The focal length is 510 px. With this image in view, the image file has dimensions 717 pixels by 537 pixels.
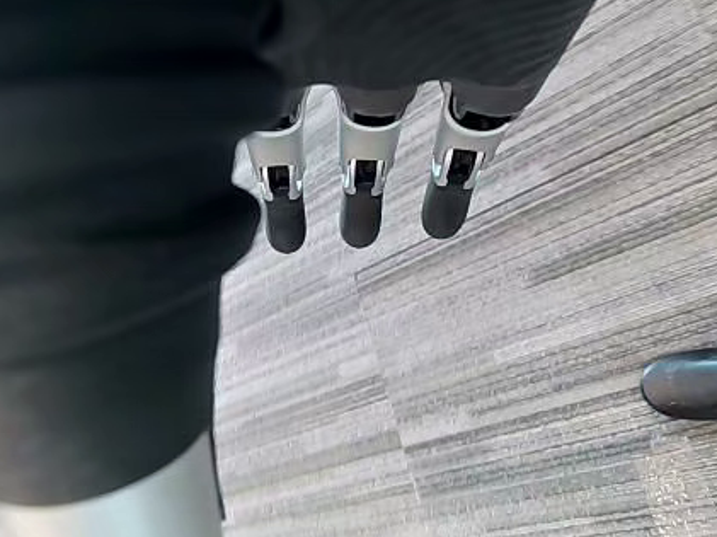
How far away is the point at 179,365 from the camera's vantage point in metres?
0.061

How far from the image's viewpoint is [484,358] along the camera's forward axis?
625 mm

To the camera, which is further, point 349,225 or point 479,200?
point 479,200

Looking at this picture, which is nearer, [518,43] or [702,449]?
[518,43]

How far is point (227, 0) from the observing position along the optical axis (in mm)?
51

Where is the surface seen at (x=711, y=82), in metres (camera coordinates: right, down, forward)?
(0.357, -0.188, 0.548)

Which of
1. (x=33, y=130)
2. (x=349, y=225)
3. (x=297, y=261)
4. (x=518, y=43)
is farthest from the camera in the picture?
(x=297, y=261)

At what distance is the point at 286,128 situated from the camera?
13.9 centimetres

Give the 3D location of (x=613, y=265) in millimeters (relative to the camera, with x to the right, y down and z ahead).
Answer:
(272, -3, 565)

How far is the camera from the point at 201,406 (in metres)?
0.066

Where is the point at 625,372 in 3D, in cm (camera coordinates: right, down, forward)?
(27.9, 11.0, 54.9)

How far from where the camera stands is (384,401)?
68.8 centimetres

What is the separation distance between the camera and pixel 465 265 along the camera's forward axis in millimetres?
648

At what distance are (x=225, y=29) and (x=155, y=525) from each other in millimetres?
60

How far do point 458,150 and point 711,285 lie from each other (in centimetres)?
49.1

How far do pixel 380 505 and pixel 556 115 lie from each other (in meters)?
0.536

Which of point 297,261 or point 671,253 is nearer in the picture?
point 671,253

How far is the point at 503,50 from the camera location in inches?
3.50

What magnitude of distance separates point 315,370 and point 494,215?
0.334m

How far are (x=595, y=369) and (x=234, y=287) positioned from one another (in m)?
0.553

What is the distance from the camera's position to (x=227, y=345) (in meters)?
0.850

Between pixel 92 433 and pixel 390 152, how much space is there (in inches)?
5.08

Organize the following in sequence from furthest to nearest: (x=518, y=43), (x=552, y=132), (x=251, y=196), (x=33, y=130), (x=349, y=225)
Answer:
(x=552, y=132) > (x=349, y=225) > (x=518, y=43) > (x=251, y=196) > (x=33, y=130)
